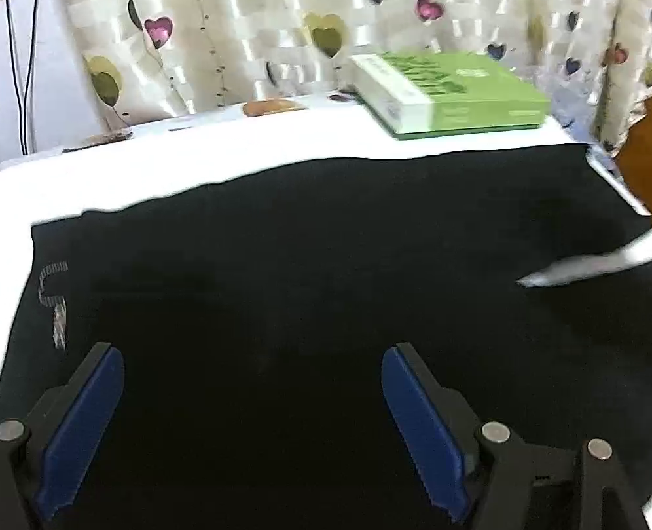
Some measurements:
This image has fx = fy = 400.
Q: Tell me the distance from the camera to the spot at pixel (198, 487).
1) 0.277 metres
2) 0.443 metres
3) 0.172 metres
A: 3) 0.172 metres
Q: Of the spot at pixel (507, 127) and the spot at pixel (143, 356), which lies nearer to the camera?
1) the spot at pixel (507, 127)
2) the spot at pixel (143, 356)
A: 2) the spot at pixel (143, 356)
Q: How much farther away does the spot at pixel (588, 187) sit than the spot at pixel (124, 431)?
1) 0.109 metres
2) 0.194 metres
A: 2) 0.194 metres
